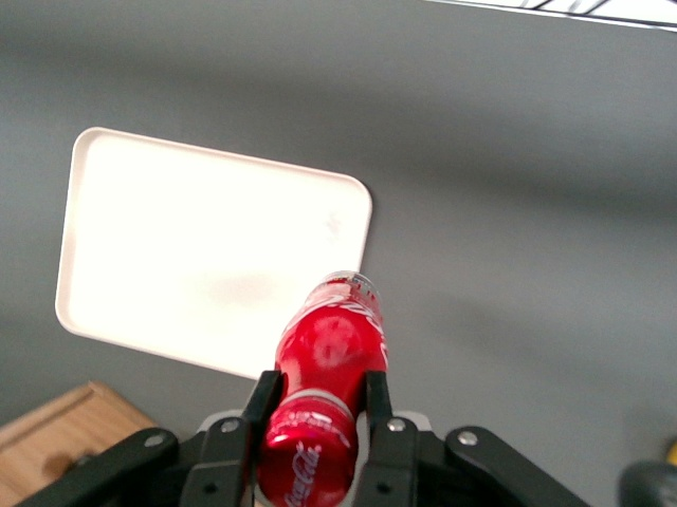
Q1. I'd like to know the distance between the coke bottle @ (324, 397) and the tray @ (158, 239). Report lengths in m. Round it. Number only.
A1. 0.43

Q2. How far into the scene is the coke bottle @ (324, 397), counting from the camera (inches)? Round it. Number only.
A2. 5

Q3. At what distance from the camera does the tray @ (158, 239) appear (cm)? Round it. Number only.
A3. 49

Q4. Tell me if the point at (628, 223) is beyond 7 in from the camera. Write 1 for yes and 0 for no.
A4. 1

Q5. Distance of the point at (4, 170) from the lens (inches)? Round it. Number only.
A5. 20

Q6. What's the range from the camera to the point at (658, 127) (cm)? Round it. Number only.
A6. 43

